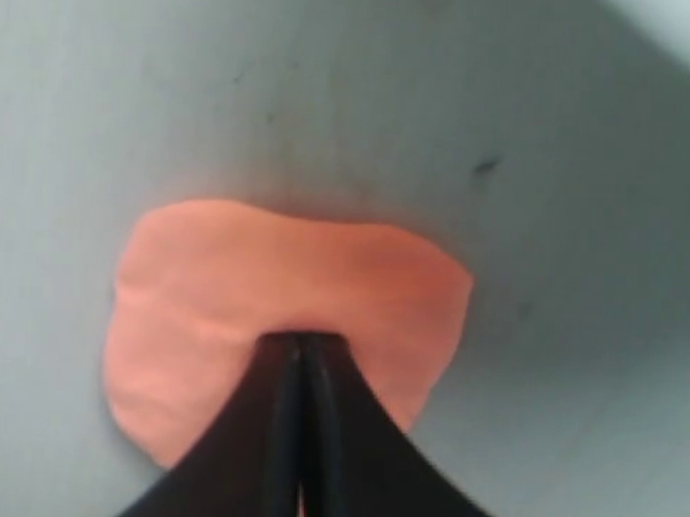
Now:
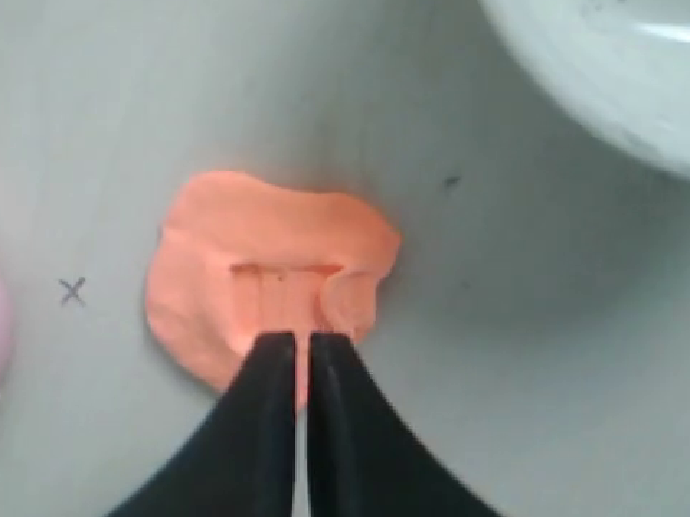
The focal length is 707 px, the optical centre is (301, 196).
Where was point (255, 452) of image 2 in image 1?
on the gripper
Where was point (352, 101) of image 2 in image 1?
[315, 70]
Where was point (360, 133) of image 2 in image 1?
[337, 117]
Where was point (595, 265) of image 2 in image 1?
out of view
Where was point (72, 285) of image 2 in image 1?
out of view
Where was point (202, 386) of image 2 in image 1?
hidden
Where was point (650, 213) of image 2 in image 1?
out of view
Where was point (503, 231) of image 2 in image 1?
[576, 226]
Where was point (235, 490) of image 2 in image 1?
on the gripper
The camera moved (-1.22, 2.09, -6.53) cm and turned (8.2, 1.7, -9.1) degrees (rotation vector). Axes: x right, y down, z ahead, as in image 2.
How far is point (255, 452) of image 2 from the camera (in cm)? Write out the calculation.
Match in image 1: it moves with the camera, so can't triangulate
Depth ~ 8.0 cm
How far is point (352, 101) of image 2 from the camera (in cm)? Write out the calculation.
Match in image 1: (315, 70)
Lens distortion: small
Without the rotation = (315, 70) rotated by (-8.2, -1.7, 9.1) degrees = (306, 174)
Disparity in y = 174 - 101 = 73 px
Pixels from centre = 174 - 196 = -22 px
Depth = (focal length * move down - pixels from centre * move ahead) / disparity = (707 * 2.09 - (-22) * (-6.53)) / 73 = (1477.63 - 143.66) / 73 = 1333.97 / 73 = 18.3 cm
